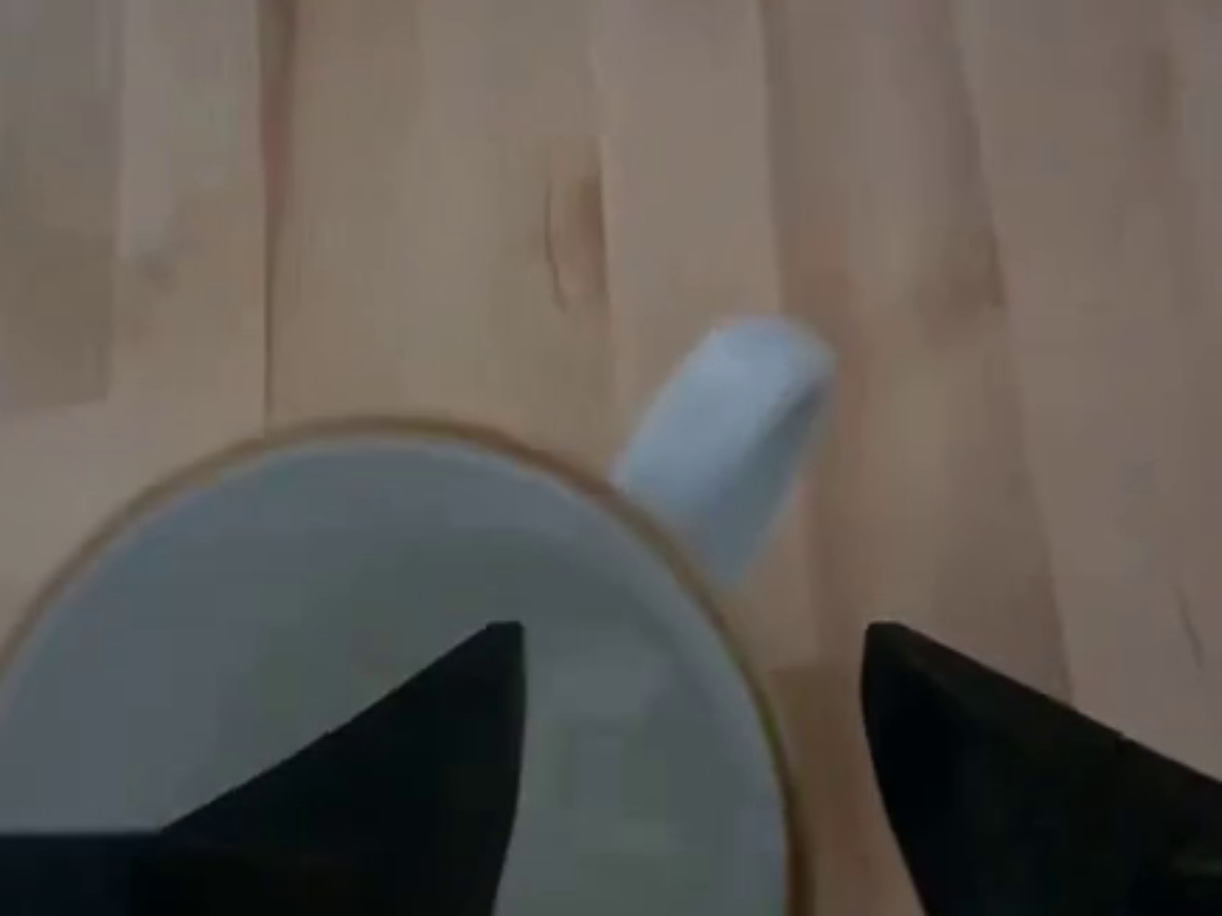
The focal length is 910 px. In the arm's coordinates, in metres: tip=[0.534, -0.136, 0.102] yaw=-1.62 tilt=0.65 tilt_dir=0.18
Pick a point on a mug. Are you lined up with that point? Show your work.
Mug: at (293, 574)
Where the gripper would land if it went straight down: (750, 722)
Offset right in the picture ≈ -0.052 m
Offset up in the picture ≈ 0.011 m
Picture right, in the arm's axes = (cos(yaw), sin(yaw)) = (cos(-1.62), sin(-1.62)) = (-0.049, -0.999)
Picture up, in the arm's axes = (-sin(yaw), cos(yaw)) = (0.999, -0.049)
Move = offset right * picture right + offset up * picture up = -0.052 * (-0.049, -0.999) + 0.011 * (0.999, -0.049) = (0.014, 0.051) m
New position = tip + move = (0.534, -0.136) + (0.014, 0.051) = (0.548, -0.085) m
Length of the move = sqrt(0.014^2 + 0.051^2) = 0.053 m
Lined up (within 0.02 m)? 0.053 >= 0.02, so no
